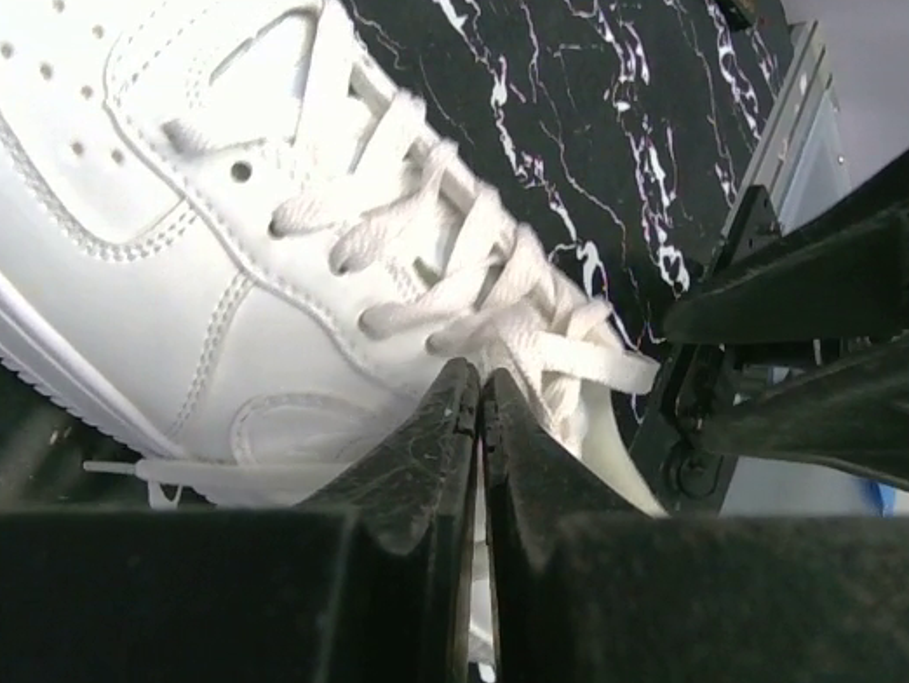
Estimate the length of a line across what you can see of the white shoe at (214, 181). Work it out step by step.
Real span ≈ 10.2 cm
Edges: (5, 361), (364, 54)
Span in pixels = √((364 - 5)² + (361 - 54)²) = 472 px
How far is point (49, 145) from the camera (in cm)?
13.5
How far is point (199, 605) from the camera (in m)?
0.03
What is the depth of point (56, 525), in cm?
3.3
